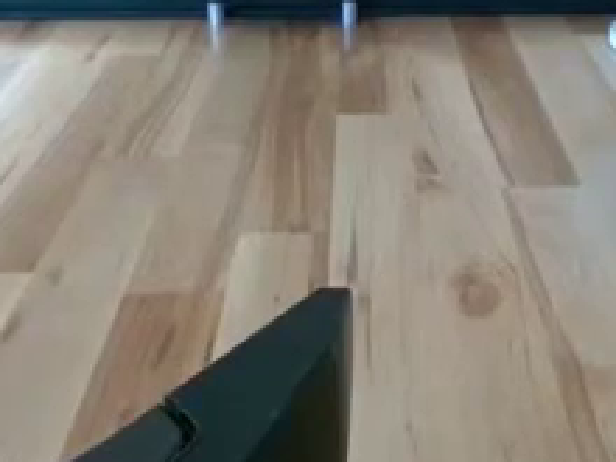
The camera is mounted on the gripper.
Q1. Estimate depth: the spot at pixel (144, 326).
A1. 39.0 centimeters.

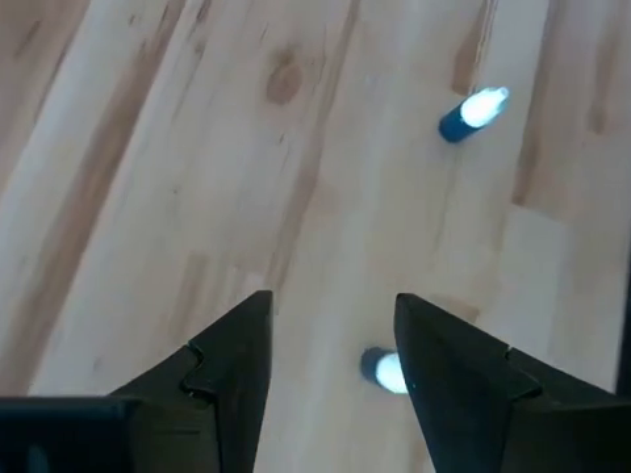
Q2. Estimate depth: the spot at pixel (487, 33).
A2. 28.5 centimeters.

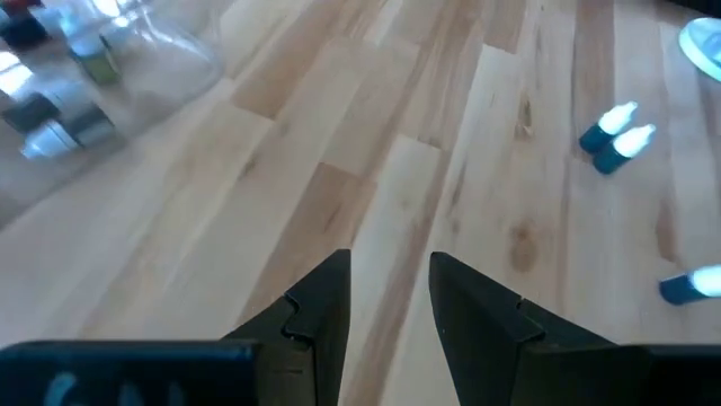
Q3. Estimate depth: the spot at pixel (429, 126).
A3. 29.0 centimeters.

